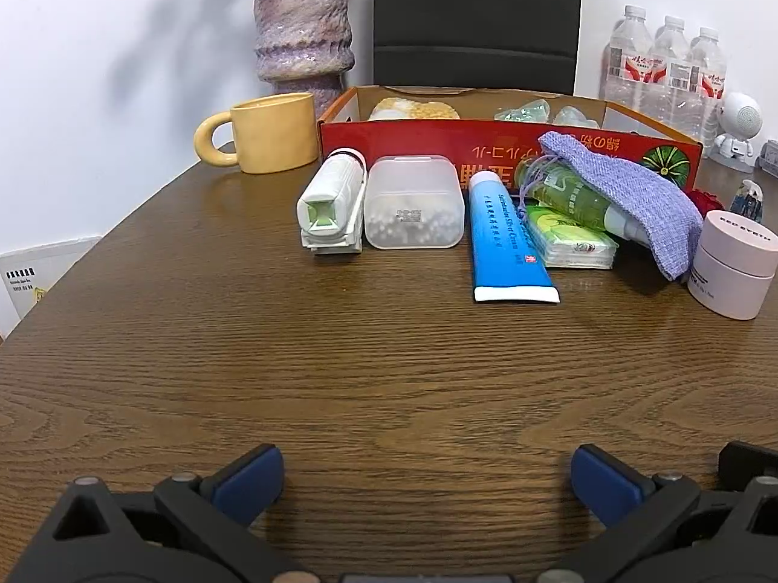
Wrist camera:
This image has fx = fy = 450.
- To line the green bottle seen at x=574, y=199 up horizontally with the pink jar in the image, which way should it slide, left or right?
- Right
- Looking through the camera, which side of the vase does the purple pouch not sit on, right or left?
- Left
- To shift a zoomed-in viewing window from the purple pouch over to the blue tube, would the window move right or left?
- Left
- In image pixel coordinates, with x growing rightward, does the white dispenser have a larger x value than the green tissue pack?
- No
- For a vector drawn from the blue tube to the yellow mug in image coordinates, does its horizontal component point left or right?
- Left
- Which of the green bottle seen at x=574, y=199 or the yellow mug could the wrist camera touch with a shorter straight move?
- The green bottle
